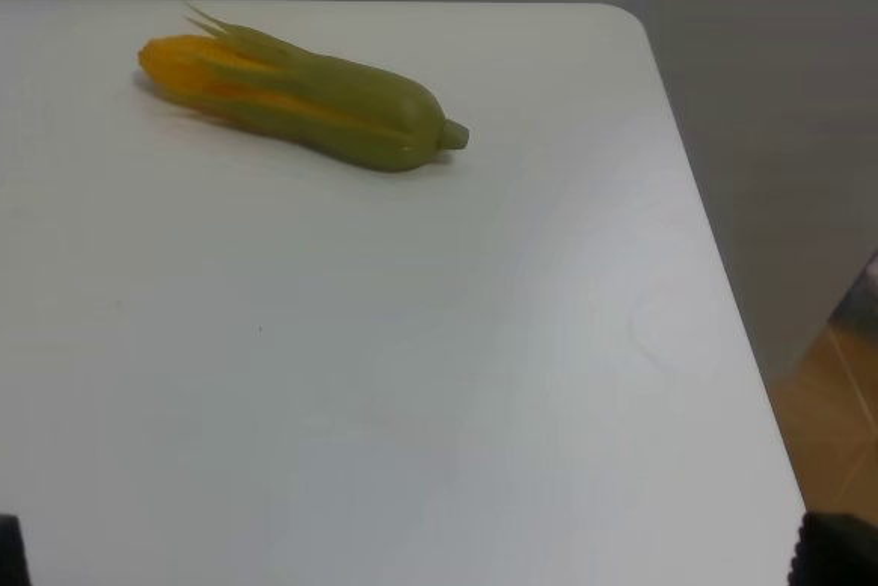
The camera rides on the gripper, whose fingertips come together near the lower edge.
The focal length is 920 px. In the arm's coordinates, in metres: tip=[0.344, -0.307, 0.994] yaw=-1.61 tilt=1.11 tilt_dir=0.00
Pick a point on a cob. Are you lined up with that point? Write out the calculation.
Cob: pixel (302, 95)
Going straight down, the gripper lands: below the picture
Gap right in the picture ≈ -0.056 m
Gap up in the picture ≈ 0.394 m
Picture right, in the arm's axes = (cos(yaw), sin(yaw)) = (cos(-1.61), sin(-1.61)) = (-0.039, -0.999)
Picture up, in the arm's axes = (-sin(yaw), cos(yaw)) = (0.999, -0.039)
Move = gap right · picture right + gap up · picture up = -0.056 · (-0.039, -0.999) + 0.394 · (0.999, -0.039) = (0.396, 0.041) m
Target = tip + move = (0.344, -0.307) + (0.396, 0.041) = (0.740, -0.266) m
Distance to move = √(0.396² + 0.041²) = 0.398 m
Lined up (within 0.02 m)? 0.398 ≥ 0.02, so no
